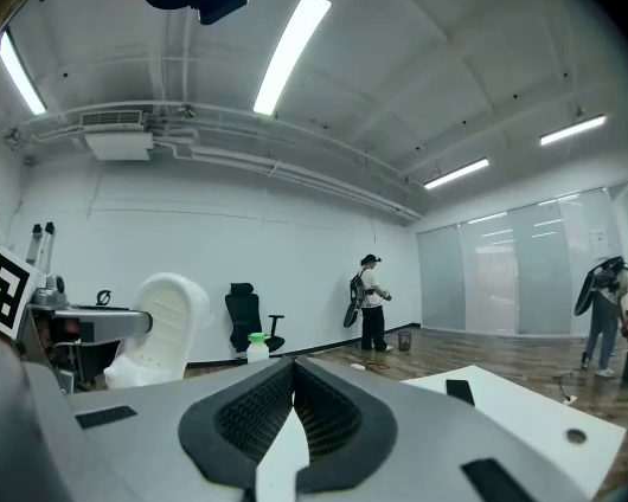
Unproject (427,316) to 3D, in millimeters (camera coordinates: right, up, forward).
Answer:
(2832, -1557, 3904)

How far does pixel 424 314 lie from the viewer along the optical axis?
3.967 metres

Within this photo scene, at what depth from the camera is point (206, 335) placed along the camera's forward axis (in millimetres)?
1929

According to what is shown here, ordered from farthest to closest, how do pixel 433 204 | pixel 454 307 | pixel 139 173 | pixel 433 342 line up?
pixel 433 204
pixel 454 307
pixel 433 342
pixel 139 173

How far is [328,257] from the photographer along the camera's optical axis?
3.129 meters

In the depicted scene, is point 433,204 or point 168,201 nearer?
point 168,201

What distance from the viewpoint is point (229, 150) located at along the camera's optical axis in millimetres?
1980

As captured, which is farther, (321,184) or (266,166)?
(321,184)

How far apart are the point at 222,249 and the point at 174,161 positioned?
5.140 ft

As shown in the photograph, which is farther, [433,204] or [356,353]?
[433,204]

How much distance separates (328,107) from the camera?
8.056ft

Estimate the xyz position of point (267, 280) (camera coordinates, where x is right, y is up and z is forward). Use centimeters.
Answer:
(-67.7, -41.9, 250.1)

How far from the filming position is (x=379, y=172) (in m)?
3.624

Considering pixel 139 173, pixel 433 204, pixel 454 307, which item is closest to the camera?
pixel 139 173

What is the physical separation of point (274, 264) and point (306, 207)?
3.839ft

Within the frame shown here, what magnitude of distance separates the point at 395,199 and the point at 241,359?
4.580m

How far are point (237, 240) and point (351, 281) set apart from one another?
196.1 cm

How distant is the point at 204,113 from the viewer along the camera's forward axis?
1.906 metres

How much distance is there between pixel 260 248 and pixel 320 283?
1.152 meters

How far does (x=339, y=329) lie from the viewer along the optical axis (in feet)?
9.796

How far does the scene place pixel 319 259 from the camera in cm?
301.9

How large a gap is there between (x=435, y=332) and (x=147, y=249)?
18.054 ft

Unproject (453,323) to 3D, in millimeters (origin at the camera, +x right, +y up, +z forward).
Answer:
(3172, -1545, 3320)
